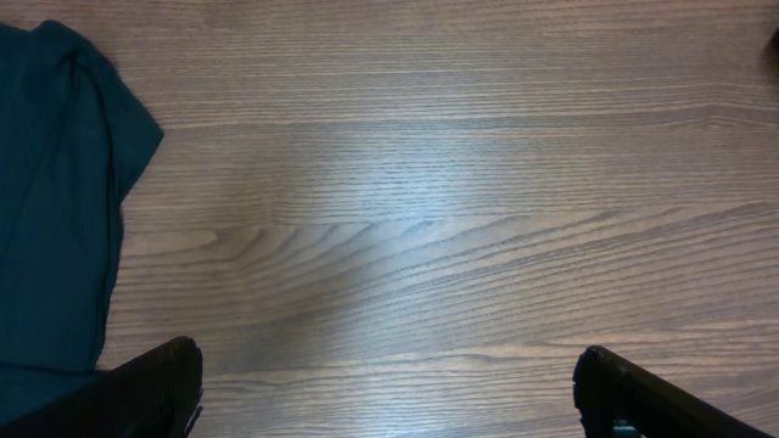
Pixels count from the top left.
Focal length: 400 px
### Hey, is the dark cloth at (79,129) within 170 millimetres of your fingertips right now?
no

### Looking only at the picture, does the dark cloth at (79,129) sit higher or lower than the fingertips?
higher

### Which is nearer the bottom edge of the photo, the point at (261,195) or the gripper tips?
the gripper tips

